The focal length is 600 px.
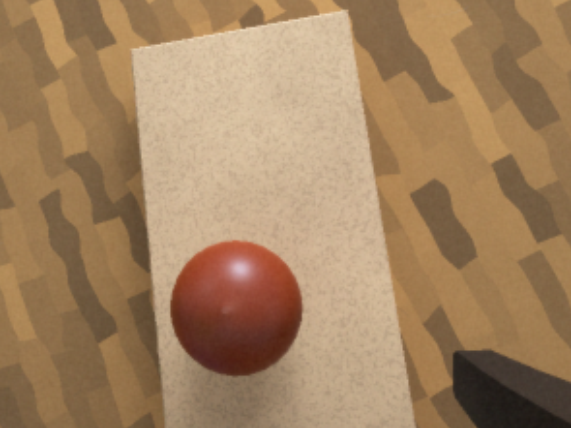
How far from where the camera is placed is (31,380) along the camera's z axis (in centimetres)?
22.8

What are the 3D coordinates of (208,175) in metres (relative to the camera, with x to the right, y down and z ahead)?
(-0.027, -0.014, 0.209)

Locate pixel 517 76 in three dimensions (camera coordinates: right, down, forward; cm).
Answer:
(8.4, -5.0, 22.6)

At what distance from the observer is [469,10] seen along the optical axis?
0.23 meters

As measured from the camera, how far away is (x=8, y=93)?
241 millimetres

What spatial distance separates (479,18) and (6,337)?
218 mm

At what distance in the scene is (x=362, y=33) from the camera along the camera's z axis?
232mm

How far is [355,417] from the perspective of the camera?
198 millimetres

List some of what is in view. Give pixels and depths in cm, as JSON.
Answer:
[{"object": "box", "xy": [302, 196], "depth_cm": 20.6}, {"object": "ball", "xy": [237, 308], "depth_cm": 16.4}]

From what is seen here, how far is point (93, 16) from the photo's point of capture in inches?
9.51

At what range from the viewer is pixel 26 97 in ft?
0.79

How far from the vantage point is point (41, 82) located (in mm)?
240
